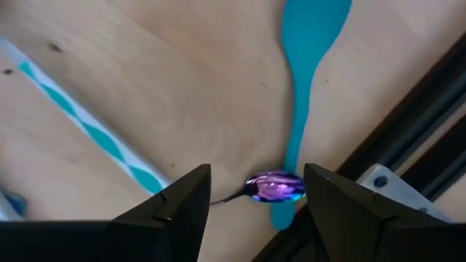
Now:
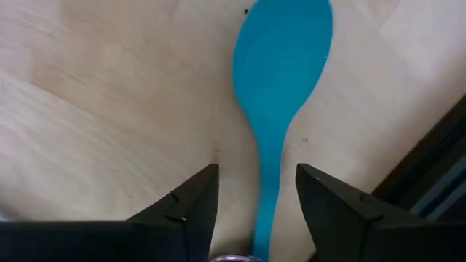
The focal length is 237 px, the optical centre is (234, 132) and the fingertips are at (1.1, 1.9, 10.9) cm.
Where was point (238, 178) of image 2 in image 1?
[276, 110]
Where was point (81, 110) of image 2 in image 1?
[172, 47]
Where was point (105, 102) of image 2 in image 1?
[187, 42]
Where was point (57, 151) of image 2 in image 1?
[152, 80]
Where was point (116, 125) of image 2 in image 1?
[193, 60]
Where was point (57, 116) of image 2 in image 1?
[155, 52]
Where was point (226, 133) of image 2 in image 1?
[270, 72]
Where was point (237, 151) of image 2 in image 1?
[277, 87]
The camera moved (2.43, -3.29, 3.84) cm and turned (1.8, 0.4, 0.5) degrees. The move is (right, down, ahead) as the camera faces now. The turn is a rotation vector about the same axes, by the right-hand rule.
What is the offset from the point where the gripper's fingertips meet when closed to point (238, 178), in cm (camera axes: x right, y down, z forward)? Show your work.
Match in image 1: (276, 110)
Lens distortion: small
Corrected for the turn = (276, 110) rotated by (-1.8, -0.4, -0.5) degrees = (274, 117)
Disparity in y = 117 - 178 = -61 px
Pixels from centre = 117 - 132 = -15 px
Depth = (focal length * move down - pixels from centre * move ahead) / disparity = (237 * (-3.29) - (-15) * 3.84) / (-61) = (-779.73 - (-57.6)) / (-61) = -722.13 / (-61) = 11.8 cm
Right of the camera = (x - centre x) * depth / focal length = (238 - 234) * 11.8 / 237 = 0.2 cm
Down from the camera = (y - centre y) * depth / focal length = (178 - 132) * 11.8 / 237 = 2.3 cm
Offset = (right, down, depth) - fingertips = (0.2, 2.3, 11.8) - (1.1, 1.9, 10.9) = (-0.9, 0.4, 0.9) cm
Is that point where the fingertips would close? maybe
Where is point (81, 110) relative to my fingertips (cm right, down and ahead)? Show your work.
Match in image 1: (172, 47)
Lens distortion: small
Corrected for the turn = (172, 47) rotated by (-1.8, -0.4, -0.5) degrees = (170, 56)
Disparity in x = 170 - 81 = 89 px
Pixels from centre = 170 - 234 = -64 px
Depth = (focal length * move right - pixels from centre * move ahead) / disparity = (237 * 2.43 - (-64) * 3.84) / 89 = (575.91 - (-245.76)) / 89 = 821.67 / 89 = 9.2 cm
Right of the camera = (x - centre x) * depth / focal length = (81 - 234) * 9.2 / 237 = -5.9 cm
Down from the camera = (y - centre y) * depth / focal length = (110 - 132) * 9.2 / 237 = -0.9 cm
Offset = (right, down, depth) - fingertips = (-5.9, -0.9, 9.2) - (1.1, 1.9, 10.9) = (-7.0, -2.8, -1.7) cm
Is that point where the fingertips would close? no
